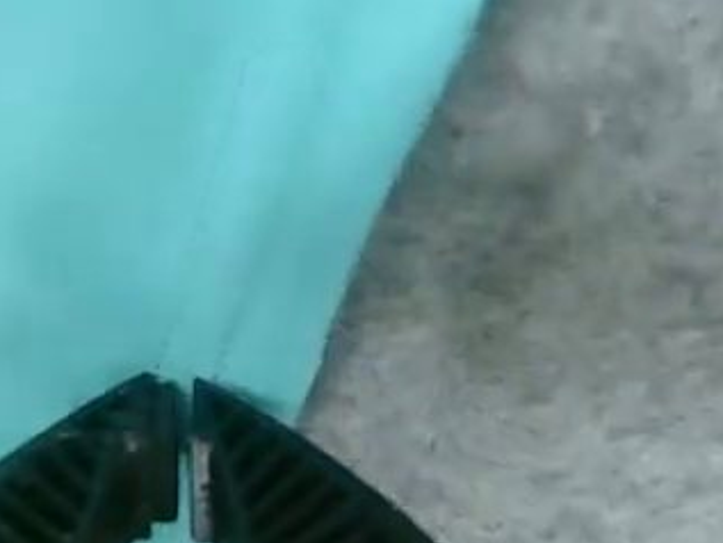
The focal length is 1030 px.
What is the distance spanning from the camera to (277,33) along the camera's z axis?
0.115 meters

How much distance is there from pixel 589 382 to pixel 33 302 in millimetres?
75

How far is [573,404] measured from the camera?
145 mm

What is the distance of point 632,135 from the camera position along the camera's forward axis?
0.123m

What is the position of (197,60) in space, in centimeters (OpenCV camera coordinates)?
(-1.9, -2.4, 11.8)

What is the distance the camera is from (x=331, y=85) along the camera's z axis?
117mm

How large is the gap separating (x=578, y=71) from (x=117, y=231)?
58 millimetres

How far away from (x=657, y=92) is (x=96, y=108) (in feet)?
0.209

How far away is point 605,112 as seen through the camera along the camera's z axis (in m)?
0.121

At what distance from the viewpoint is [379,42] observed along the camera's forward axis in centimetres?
11.4

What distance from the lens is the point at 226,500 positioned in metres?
0.110

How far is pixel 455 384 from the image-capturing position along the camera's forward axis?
142 mm

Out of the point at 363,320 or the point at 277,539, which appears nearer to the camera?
the point at 277,539

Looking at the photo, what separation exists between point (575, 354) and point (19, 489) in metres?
0.074

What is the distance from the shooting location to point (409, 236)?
0.420 ft

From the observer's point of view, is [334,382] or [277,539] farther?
[334,382]

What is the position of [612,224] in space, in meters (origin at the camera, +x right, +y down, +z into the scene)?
(0.030, -0.006, 0.129)

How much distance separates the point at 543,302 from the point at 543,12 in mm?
38

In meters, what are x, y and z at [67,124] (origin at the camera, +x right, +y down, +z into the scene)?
(-0.035, -0.018, 0.121)

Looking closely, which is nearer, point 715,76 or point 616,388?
point 715,76

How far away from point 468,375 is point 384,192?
3.1 cm
